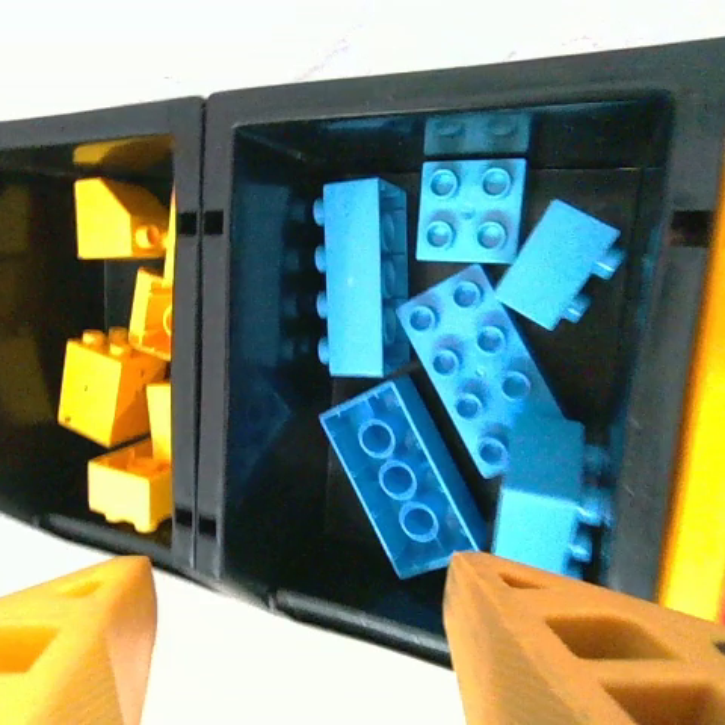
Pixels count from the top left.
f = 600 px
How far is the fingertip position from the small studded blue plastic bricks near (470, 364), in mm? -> 121 mm in a straight line.
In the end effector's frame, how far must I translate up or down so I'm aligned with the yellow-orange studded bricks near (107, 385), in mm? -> The gripper should go 46 mm down.
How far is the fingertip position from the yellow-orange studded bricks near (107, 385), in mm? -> 178 mm in a straight line.
